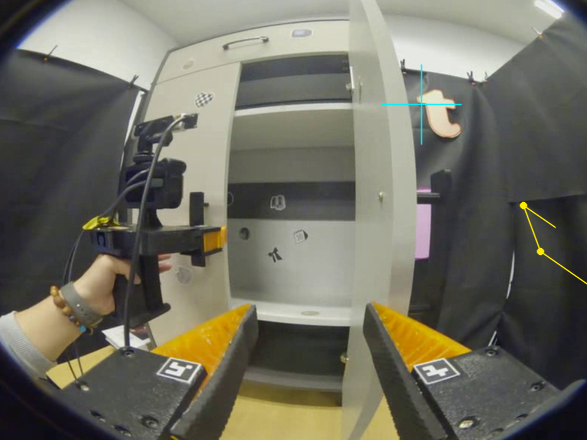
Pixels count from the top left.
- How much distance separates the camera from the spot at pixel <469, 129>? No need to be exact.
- 48 cm.
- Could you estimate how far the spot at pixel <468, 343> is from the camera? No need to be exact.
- 52 cm.
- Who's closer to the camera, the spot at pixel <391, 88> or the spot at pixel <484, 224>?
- The spot at pixel <391, 88>.
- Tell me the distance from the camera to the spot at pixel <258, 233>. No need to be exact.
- 47 cm.
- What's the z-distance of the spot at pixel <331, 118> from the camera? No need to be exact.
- 29 cm.
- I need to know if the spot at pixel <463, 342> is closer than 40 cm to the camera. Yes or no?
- No.
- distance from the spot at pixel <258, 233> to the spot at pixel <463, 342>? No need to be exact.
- 70 cm.
